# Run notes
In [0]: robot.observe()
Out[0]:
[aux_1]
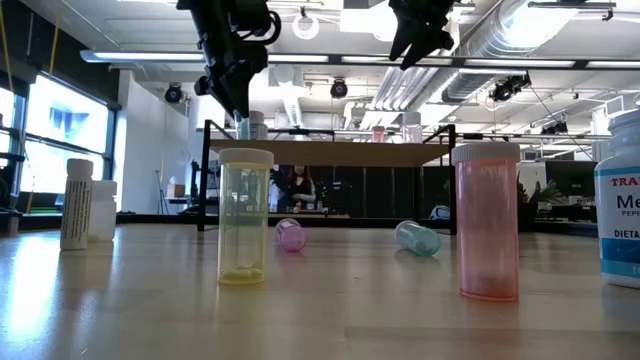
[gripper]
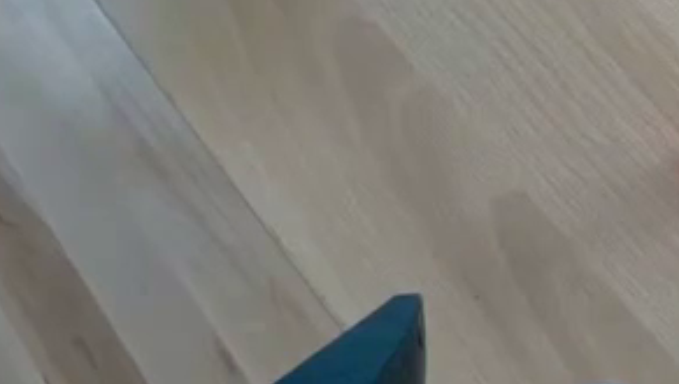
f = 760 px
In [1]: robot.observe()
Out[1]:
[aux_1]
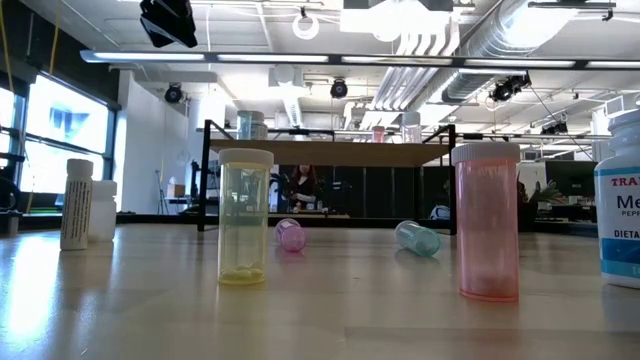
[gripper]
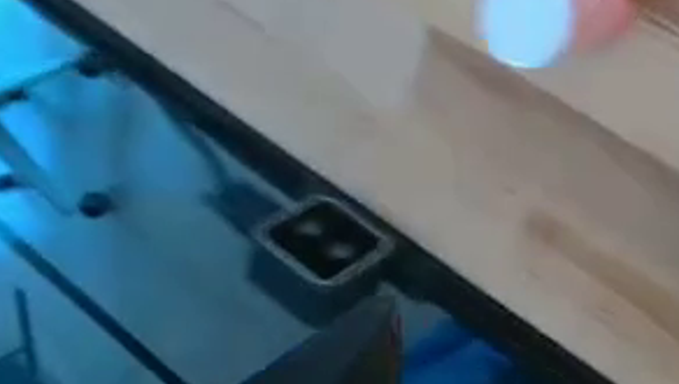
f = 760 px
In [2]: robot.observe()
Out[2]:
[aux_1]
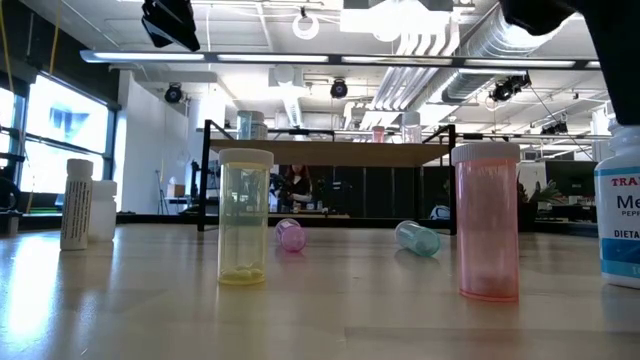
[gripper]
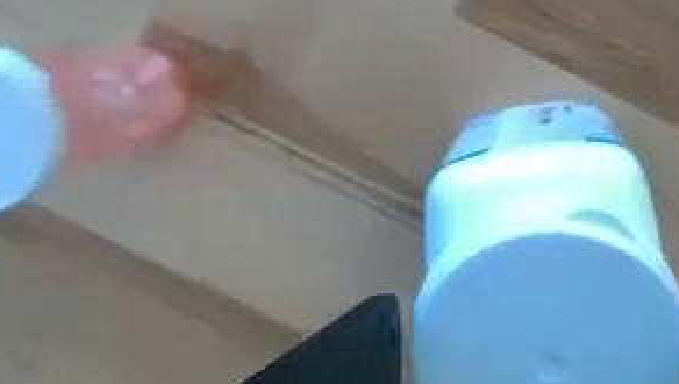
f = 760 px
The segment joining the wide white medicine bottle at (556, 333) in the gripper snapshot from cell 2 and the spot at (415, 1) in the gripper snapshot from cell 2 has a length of 10.1 cm.
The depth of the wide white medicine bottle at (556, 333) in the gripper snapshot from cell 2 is 9.4 cm.
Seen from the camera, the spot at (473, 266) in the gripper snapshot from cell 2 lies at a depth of 9.5 cm.
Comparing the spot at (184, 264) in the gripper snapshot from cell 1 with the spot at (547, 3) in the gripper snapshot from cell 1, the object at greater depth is the spot at (184, 264) in the gripper snapshot from cell 1.
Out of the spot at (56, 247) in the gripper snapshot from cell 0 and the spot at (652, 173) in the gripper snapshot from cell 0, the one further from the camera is the spot at (56, 247) in the gripper snapshot from cell 0.
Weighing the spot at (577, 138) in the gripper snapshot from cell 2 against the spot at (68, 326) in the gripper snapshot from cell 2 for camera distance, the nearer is the spot at (577, 138) in the gripper snapshot from cell 2.
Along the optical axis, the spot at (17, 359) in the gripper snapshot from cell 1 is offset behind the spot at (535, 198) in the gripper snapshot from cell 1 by 252.0 cm.
